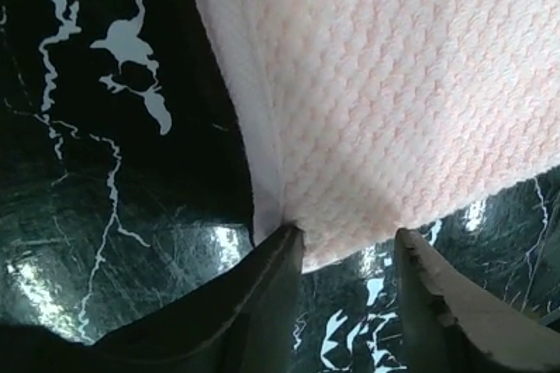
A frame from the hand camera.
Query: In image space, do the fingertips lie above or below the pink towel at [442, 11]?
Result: In the photo, the fingertips are below the pink towel at [442, 11].
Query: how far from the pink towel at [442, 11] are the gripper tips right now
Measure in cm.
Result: Around 6.5 cm, I'd say.
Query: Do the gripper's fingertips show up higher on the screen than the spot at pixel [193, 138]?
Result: No.
